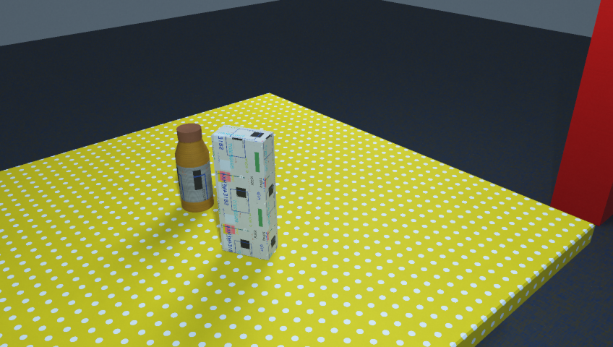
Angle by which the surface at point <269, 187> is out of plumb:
0°
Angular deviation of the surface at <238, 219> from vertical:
0°
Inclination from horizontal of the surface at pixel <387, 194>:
0°
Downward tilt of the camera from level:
28°
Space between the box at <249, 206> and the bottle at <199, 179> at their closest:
75 mm
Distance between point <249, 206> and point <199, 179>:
124 mm
